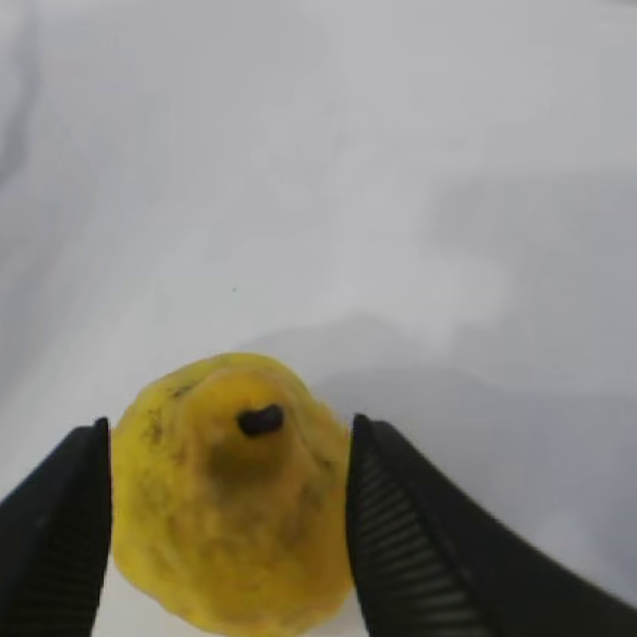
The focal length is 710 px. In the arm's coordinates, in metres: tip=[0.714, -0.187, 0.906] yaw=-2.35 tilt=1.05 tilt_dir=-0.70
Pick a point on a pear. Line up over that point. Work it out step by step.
Pear: at (232, 505)
Where the gripper would land: (247, 536)
Error right in the picture ≈ -0.002 m
Error up in the picture ≈ 0.005 m
Picture right, in the arm's axes = (cos(yaw), sin(yaw)) = (cos(-2.35), sin(-2.35)) = (-0.703, -0.711)
Picture up, in the arm's axes = (-sin(yaw), cos(yaw)) = (0.711, -0.703)
Move = error right · picture right + error up · picture up = -0.002 · (-0.703, -0.711) + 0.005 · (0.711, -0.703) = (0.005, -0.002) m
New position = tip + move = (0.714, -0.187) + (0.005, -0.002) = (0.719, -0.189) m
Distance to move = √(0.005² + (-0.002)²) = 0.005 m
Already lined up (within 0.02 m)? 0.005 < 0.02, so yes
